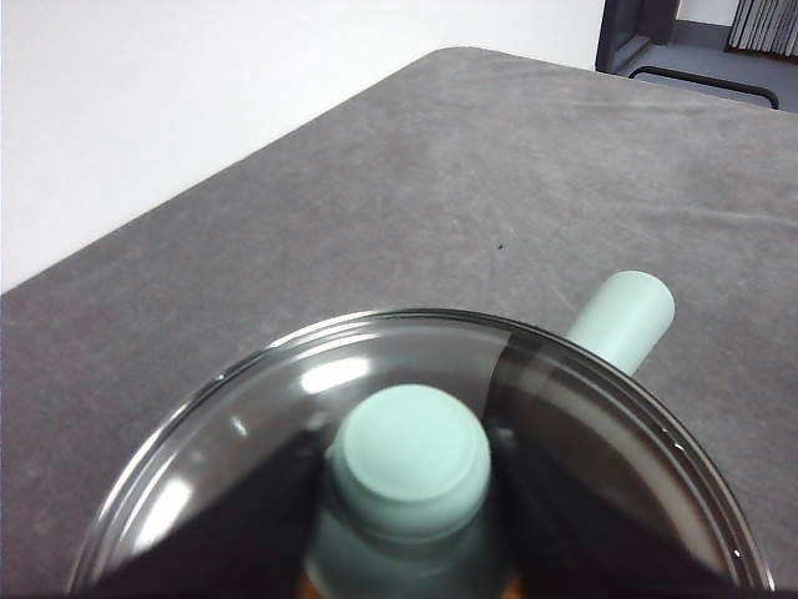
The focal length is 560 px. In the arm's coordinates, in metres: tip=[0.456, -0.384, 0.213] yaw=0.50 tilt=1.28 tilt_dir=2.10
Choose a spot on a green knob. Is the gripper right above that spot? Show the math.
Green knob: at (414, 456)
Going straight down, the gripper lands at: (412, 436)
Gap right in the picture ≈ 0.001 m
Gap up in the picture ≈ -0.014 m
Picture right, in the arm's axes = (cos(yaw), sin(yaw)) = (cos(0.50), sin(0.50)) = (0.878, 0.479)
Picture up, in the arm's axes = (-sin(yaw), cos(yaw)) = (-0.479, 0.878)
Move = gap right × picture right + gap up × picture up = 0.001 × (0.878, 0.479) + (-0.014) × (-0.479, 0.878) = (0.008, -0.012) m
Goal = tip + move = (0.456, -0.384) + (0.008, -0.012) = (0.464, -0.396) m
Distance to move = √(0.008² + (-0.012)²) = 0.014 m
Lined up (within 0.02 m)? 0.014 < 0.02, so yes
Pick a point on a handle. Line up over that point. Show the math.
Handle: at (624, 318)
Going straight down, the gripper lands at: (412, 436)
Gap right in the picture ≈ 0.078 m
Gap up in the picture ≈ 0.093 m
Picture right, in the arm's axes = (cos(yaw), sin(yaw)) = (cos(0.50), sin(0.50)) = (0.878, 0.479)
Picture up, in the arm's axes = (-sin(yaw), cos(yaw)) = (-0.479, 0.878)
Move = gap right × picture right + gap up × picture up = 0.078 × (0.878, 0.479) + 0.093 × (-0.479, 0.878) = (0.024, 0.119) m
Goal = tip + move = (0.456, -0.384) + (0.024, 0.119) = (0.480, -0.265) m
Distance to move = √(0.024² + 0.119²) = 0.121 m
Lined up already (within 0.02 m)? 0.121 ≥ 0.02, so no
